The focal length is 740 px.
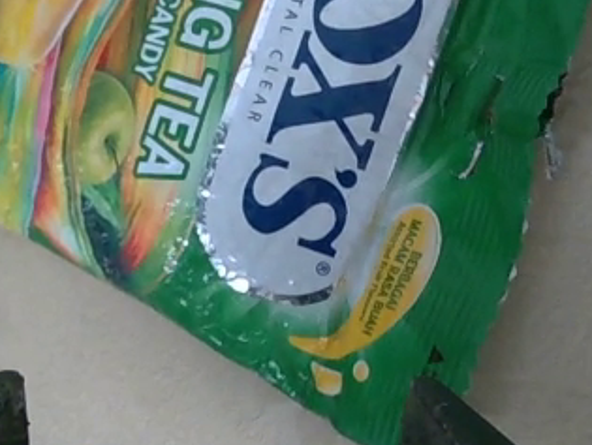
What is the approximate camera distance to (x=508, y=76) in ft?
0.432

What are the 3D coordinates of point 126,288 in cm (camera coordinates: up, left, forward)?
(-1.4, 3.6, 15.8)

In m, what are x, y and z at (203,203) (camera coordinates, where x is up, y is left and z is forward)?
(0.004, 0.018, 0.144)

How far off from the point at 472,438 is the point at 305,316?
0.060 metres

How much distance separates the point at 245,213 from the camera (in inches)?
5.58

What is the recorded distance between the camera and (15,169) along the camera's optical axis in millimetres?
163

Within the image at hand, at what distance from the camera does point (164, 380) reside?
16.6cm

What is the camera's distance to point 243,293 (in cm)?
14.3

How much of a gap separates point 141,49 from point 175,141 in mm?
21

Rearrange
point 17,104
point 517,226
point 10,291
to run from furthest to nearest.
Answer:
1. point 10,291
2. point 17,104
3. point 517,226

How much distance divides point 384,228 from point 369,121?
2.0cm

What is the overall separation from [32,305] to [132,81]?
71 mm

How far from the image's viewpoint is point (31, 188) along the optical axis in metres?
0.163

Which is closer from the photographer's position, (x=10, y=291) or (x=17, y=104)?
(x=17, y=104)

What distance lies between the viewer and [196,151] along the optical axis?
14.4 centimetres

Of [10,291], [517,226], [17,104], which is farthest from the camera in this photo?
[10,291]

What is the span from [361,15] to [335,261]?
4.6 cm

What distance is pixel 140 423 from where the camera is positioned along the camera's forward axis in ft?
0.547

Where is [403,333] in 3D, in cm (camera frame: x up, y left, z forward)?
(-1.9, -1.8, 13.4)

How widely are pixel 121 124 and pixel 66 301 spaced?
55 mm

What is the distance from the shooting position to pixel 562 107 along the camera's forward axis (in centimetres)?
14.1

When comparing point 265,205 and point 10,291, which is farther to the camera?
point 10,291
